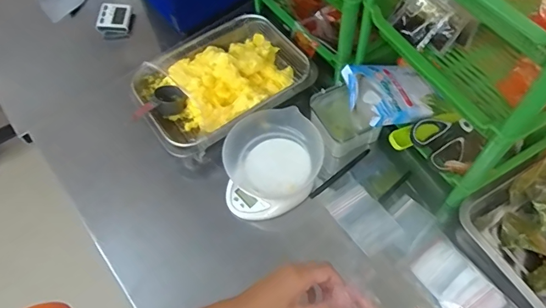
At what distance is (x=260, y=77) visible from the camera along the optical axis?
0.79 metres

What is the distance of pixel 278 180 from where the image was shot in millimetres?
686

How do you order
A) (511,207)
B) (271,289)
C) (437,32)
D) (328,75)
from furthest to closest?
1. (328,75)
2. (511,207)
3. (437,32)
4. (271,289)

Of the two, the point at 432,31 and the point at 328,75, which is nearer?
the point at 432,31

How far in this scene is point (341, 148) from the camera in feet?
2.40

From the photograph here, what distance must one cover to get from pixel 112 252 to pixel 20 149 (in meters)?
1.25

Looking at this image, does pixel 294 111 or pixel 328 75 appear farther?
pixel 328 75

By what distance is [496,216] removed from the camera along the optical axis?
0.68m

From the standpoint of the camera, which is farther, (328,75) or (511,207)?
(328,75)

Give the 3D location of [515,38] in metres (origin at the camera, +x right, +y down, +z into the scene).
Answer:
(0.291, -0.138, 0.502)

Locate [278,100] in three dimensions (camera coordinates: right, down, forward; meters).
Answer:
(0.009, -0.096, 0.755)

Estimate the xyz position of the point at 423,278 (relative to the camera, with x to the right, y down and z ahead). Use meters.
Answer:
(0.219, 0.181, 0.611)

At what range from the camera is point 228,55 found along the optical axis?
76.3cm

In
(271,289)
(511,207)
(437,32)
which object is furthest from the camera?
(511,207)

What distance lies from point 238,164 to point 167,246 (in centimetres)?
17.6

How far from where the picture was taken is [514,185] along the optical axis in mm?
649

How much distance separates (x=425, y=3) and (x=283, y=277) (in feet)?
1.46

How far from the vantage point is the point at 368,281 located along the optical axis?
1.984 ft

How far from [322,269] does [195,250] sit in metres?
0.27

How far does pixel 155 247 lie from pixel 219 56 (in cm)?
35.4

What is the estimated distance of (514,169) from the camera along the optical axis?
0.65m

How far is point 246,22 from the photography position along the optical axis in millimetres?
840

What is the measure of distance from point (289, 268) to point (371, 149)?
0.35 meters
